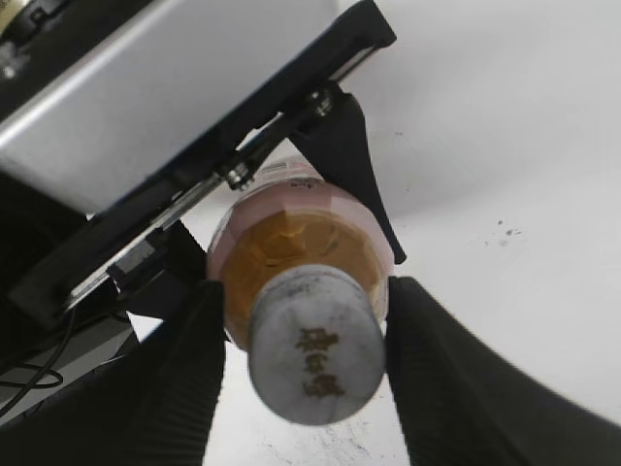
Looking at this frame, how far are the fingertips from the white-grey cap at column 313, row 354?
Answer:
2.6 cm.
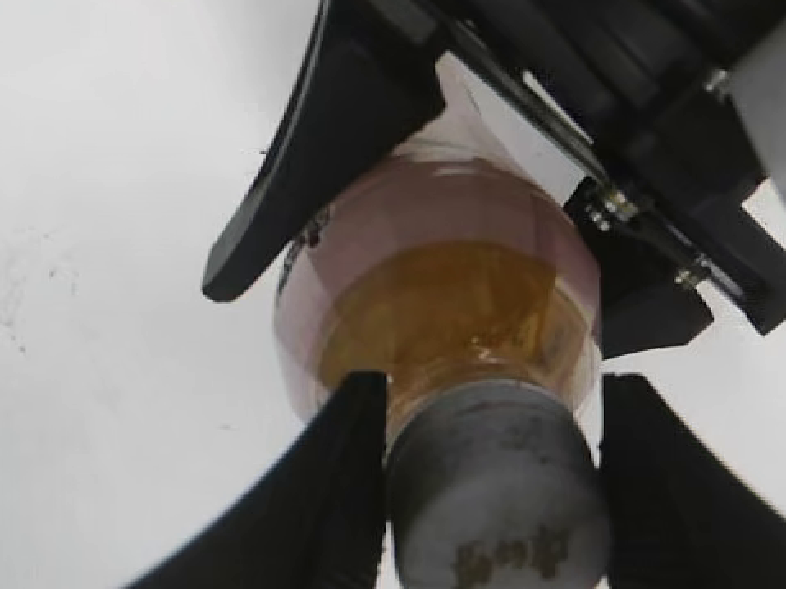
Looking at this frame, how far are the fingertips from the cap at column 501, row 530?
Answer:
2.8 cm.
